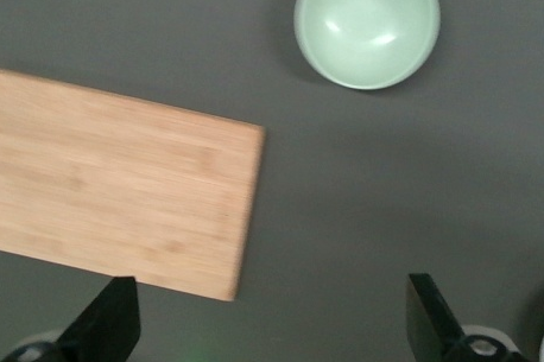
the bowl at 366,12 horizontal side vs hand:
right
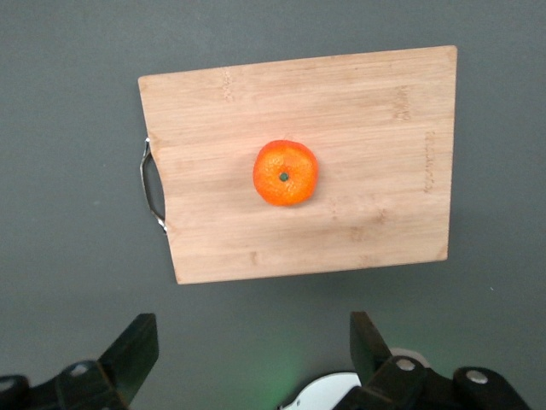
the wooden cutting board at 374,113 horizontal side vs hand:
right
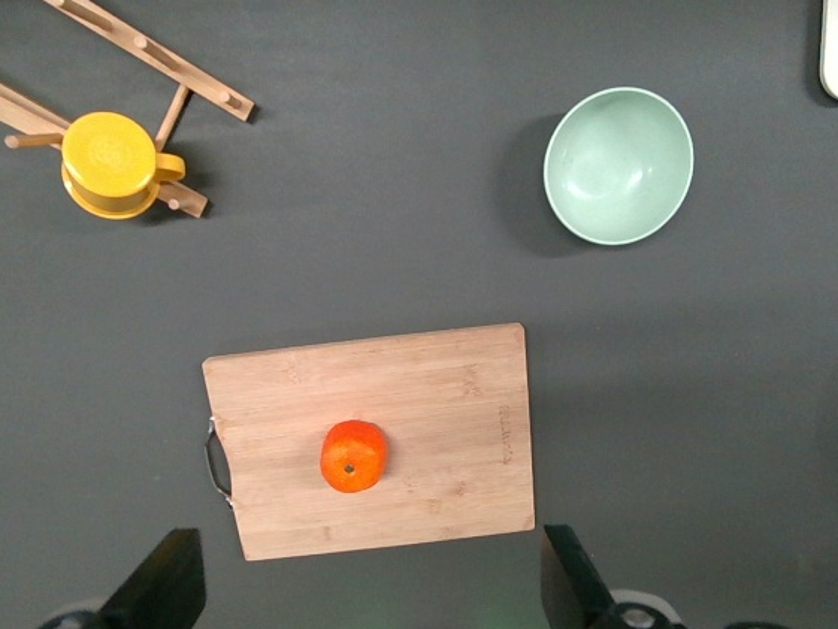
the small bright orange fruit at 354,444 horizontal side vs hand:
left
